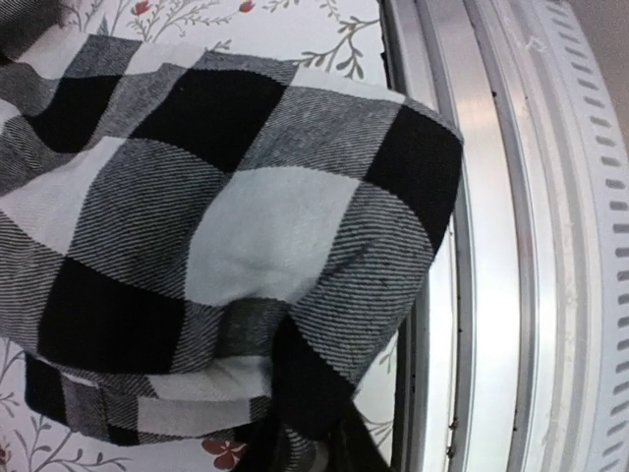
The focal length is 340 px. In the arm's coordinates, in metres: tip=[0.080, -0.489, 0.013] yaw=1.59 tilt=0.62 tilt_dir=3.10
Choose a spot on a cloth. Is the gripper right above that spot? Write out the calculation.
Cloth: at (260, 231)
Where the gripper would land: (312, 401)
Gap right in the picture ≈ -0.014 m
Gap up in the picture ≈ 0.049 m
Picture right, in the arm's axes = (cos(yaw), sin(yaw)) = (cos(1.59), sin(1.59)) = (-0.019, 1.000)
Picture up, in the arm's axes = (-sin(yaw), cos(yaw)) = (-1.000, -0.019)
Move = gap right × picture right + gap up × picture up = -0.014 × (-0.019, 1.000) + 0.049 × (-1.000, -0.019) = (-0.049, -0.015) m
New position = tip + move = (0.080, -0.489) + (-0.049, -0.015) = (0.031, -0.504) m
Distance to move = √((-0.049)² + (-0.015)²) = 0.051 m
Lined up (within 0.02 m)? 0.051 ≥ 0.02, so no
